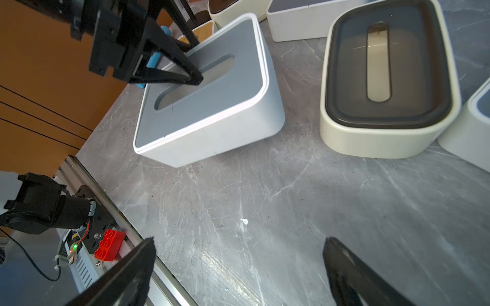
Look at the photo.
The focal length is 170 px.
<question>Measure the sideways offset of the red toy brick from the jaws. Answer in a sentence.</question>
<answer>The left/right displacement of the red toy brick relative to the tool tip is 24.9 cm left.</answer>
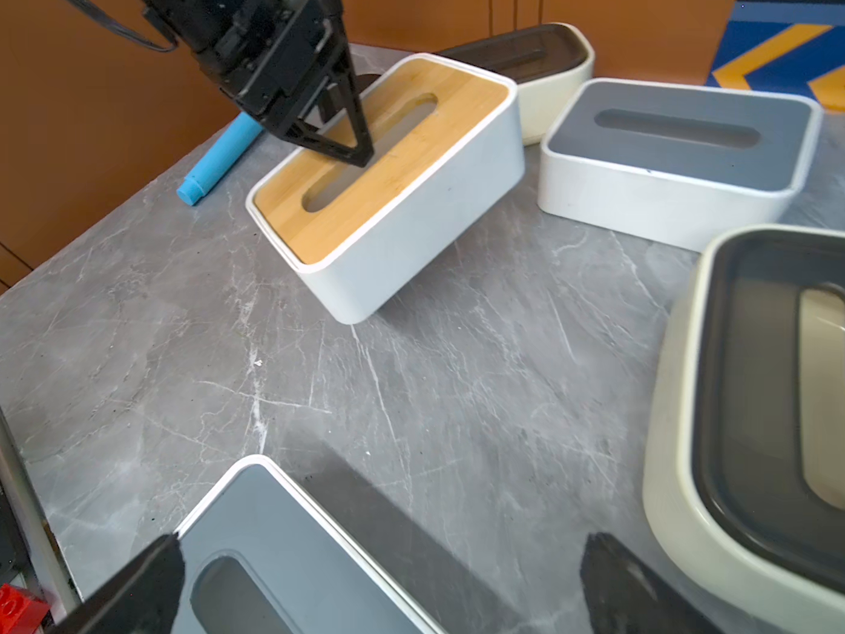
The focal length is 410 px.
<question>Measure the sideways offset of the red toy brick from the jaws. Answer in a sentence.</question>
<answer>The left/right displacement of the red toy brick relative to the tool tip is 25.8 cm left.</answer>
